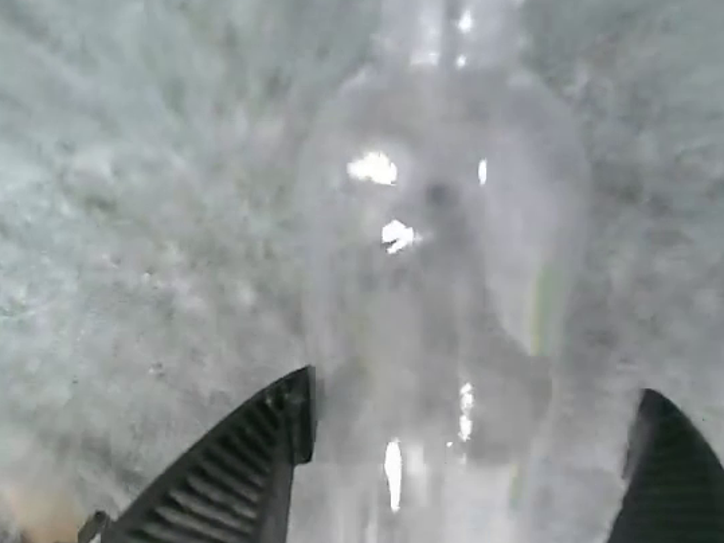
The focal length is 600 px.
> Depth estimate for the spot at pixel (94, 450), please.
16.2 cm
> Need depth of the spot at pixel (128, 34) from the camera.
11.0 cm
> Which of the spot at pixel (50, 186) and the spot at pixel (337, 0) is at the front, depth-wise?
The spot at pixel (337, 0)
> For this image, determine the depth of the spot at pixel (304, 209).
12.0 cm
> how far away is the spot at pixel (270, 191) from the camera in this shot
12.0 cm
> Let me know the depth of the spot at pixel (627, 6).
9.4 cm
